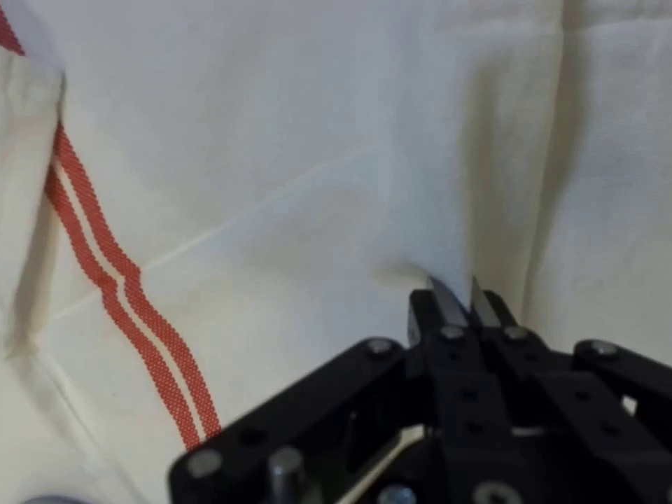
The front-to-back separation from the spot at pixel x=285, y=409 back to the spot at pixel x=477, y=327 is 37 mm.
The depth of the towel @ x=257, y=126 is 211 mm.
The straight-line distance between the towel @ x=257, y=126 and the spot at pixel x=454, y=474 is 167 mm.
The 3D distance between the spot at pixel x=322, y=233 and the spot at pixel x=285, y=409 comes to 123 mm.
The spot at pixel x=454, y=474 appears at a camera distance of 77 mm.
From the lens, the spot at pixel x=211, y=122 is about 215 mm away.
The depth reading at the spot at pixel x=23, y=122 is 227 mm.
